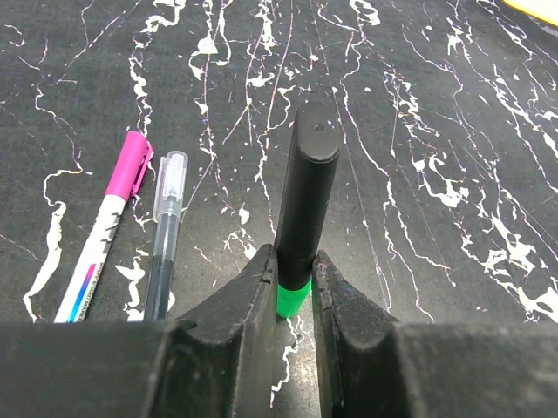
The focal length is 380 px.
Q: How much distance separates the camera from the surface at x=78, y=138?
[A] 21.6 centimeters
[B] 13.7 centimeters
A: [A] 21.6 centimeters
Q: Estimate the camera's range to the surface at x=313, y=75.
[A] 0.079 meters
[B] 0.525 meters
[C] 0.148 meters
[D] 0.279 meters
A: [D] 0.279 meters
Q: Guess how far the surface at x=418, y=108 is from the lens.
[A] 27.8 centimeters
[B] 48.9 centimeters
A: [A] 27.8 centimeters
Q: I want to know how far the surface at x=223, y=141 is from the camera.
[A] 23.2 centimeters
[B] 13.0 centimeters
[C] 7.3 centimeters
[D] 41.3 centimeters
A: [A] 23.2 centimeters
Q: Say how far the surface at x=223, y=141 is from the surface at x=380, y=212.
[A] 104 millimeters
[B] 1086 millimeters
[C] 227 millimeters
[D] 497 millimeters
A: [A] 104 millimeters
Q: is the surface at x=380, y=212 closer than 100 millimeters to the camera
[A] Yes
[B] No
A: [B] No
